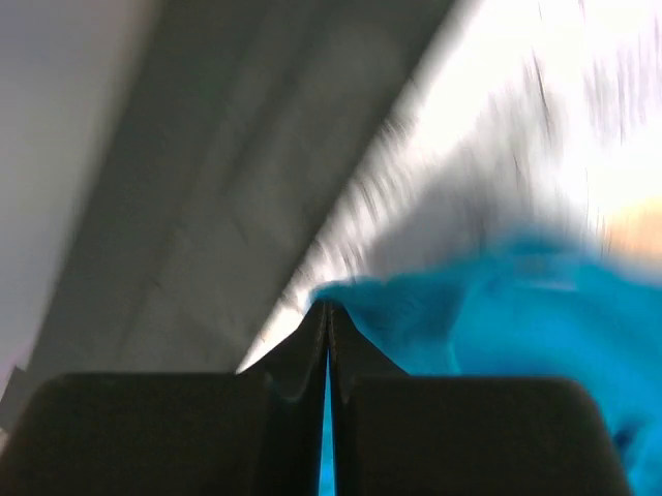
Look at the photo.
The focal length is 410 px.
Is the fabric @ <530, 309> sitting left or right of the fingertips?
Right
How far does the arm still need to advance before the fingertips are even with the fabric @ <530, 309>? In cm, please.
1.5 centimetres
